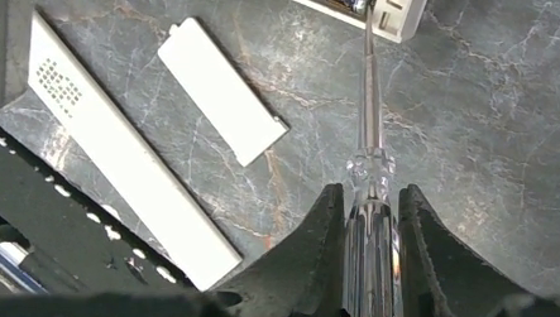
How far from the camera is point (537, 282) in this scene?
19.8 cm

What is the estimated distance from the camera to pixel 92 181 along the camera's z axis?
0.280m

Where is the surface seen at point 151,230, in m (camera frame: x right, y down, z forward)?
(-0.058, 0.033, 0.271)

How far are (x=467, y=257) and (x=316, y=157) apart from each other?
137mm

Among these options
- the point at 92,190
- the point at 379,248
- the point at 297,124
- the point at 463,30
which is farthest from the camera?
the point at 92,190

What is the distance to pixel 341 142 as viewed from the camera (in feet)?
0.717

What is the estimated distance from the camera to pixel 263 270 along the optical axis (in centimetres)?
9.0

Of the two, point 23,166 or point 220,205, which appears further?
point 23,166

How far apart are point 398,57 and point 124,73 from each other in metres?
0.125

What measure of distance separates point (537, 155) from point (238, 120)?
0.394 feet

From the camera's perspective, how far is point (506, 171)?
19.2 centimetres

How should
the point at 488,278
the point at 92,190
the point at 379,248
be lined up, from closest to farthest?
the point at 488,278
the point at 379,248
the point at 92,190

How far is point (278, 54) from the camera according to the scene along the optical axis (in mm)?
220

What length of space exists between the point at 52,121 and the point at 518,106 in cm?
21.5

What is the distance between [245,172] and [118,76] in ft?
0.239

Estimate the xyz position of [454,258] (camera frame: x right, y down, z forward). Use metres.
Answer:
(0.030, 0.017, 0.090)

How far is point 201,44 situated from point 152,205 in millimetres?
80

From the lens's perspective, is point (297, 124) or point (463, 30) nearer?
point (463, 30)

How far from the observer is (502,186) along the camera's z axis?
0.638 ft

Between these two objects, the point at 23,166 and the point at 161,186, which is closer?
the point at 161,186

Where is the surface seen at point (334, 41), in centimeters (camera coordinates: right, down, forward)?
(2.1, -4.5, 20.9)

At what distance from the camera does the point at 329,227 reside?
110mm

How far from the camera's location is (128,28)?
24.9 cm
